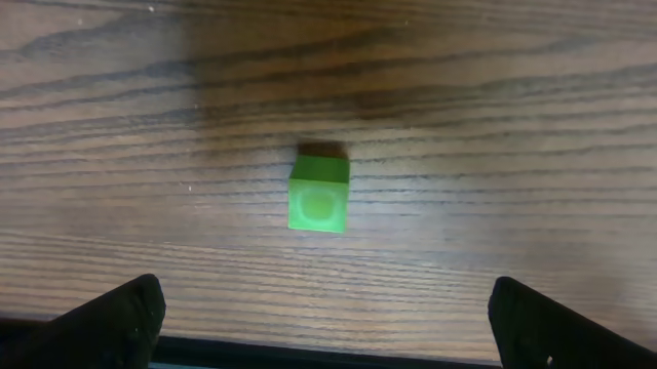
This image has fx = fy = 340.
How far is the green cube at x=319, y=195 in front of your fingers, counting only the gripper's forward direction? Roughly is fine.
The green cube at x=319, y=195 is 5 cm ahead.
